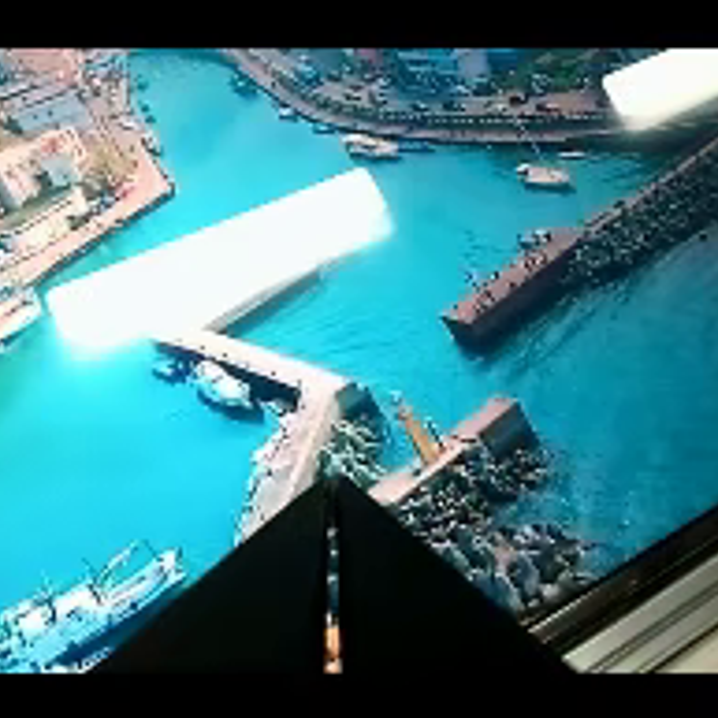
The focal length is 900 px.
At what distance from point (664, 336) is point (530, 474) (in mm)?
152

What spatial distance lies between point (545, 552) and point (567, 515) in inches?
1.21

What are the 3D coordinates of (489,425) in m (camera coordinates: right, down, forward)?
(0.088, 0.045, 0.608)

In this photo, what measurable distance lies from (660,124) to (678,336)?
176 millimetres

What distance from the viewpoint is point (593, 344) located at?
64.7 cm

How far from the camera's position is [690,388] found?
2.160 feet

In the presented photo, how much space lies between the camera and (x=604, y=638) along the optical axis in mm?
597

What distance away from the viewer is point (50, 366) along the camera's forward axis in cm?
55.4

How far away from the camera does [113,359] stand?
0.562m

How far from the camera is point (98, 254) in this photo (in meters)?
0.576

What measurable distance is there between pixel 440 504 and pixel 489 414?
0.071 meters

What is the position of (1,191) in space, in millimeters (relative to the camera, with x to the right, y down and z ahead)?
(-233, -110, 574)

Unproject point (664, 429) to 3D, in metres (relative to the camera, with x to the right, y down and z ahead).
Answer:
(0.216, 0.050, 0.645)

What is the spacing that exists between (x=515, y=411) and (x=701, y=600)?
181 millimetres

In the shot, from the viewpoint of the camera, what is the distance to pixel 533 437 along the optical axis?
61.7cm

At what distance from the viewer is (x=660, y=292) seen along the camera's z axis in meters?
0.673

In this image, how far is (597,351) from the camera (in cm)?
64.7

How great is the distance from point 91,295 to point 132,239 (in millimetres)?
46
